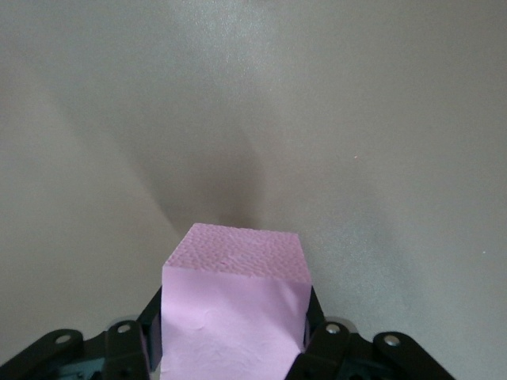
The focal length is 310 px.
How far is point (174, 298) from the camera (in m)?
0.125
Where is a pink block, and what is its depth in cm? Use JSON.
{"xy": [236, 284], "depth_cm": 12.4}
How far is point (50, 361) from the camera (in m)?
0.095
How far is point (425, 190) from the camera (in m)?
0.228
